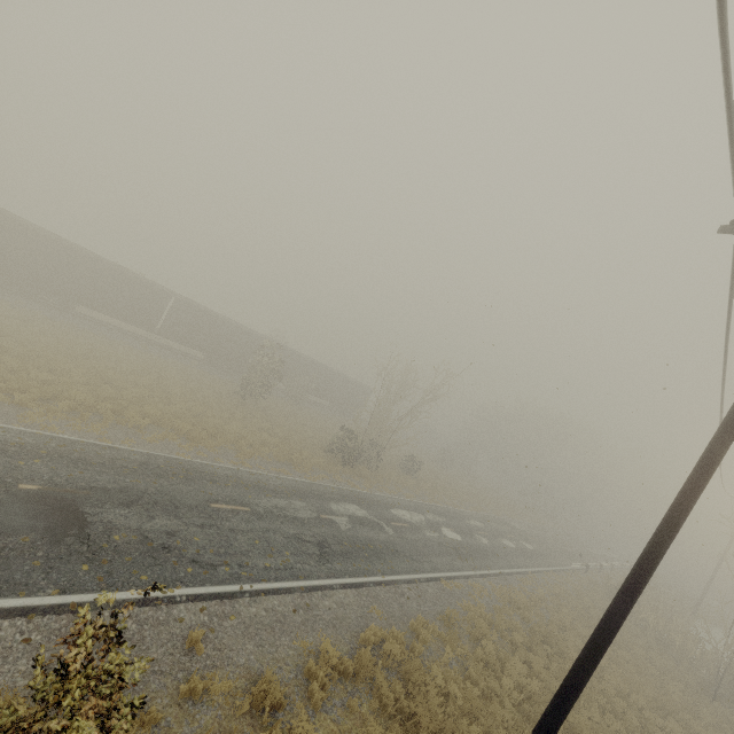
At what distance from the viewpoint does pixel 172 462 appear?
1426cm

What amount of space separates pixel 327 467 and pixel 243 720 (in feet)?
55.9

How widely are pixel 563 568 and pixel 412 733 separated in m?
26.6

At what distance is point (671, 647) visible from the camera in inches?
862

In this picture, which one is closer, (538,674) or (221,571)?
(221,571)

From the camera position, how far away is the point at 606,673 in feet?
48.4

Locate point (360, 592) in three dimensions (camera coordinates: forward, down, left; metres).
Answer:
(12.40, 7.61, 0.21)

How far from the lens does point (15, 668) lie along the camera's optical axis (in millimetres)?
5809

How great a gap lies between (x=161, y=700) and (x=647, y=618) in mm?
29105

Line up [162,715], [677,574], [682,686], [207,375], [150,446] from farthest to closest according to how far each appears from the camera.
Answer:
[677,574], [207,375], [682,686], [150,446], [162,715]

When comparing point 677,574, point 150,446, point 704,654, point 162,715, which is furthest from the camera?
point 677,574

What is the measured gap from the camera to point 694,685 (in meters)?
19.4

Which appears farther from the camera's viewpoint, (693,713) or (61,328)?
(61,328)

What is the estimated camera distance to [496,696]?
1088 cm

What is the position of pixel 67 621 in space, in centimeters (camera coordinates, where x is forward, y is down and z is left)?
(684, 473, 559)

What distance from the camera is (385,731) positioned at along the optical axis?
26.7ft

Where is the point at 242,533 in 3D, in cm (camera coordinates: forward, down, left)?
(1186, 539, 402)

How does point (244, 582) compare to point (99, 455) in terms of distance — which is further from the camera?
point (99, 455)
